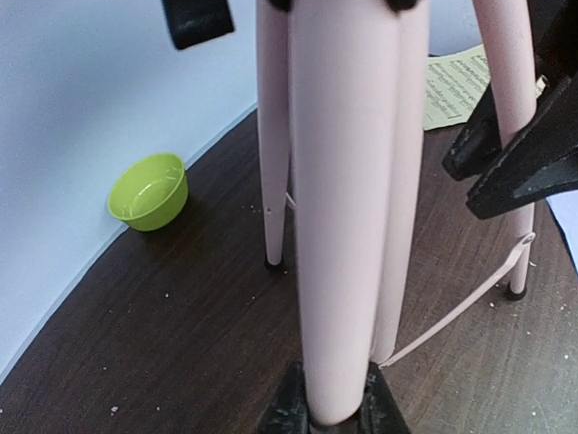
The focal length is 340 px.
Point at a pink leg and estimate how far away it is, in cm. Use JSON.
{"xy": [345, 29], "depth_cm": 3.8}
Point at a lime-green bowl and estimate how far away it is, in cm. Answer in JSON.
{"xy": [150, 194], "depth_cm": 41.1}
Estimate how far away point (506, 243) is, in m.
0.317
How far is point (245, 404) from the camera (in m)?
0.249
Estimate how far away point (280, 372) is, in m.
0.265
